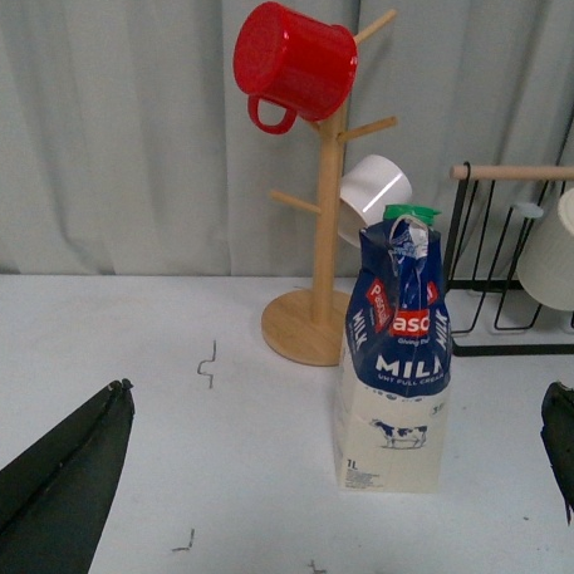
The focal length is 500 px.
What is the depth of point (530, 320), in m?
0.546
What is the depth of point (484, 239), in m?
0.572
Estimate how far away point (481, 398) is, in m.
0.458
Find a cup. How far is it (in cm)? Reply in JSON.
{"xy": [295, 62], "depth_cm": 34.5}
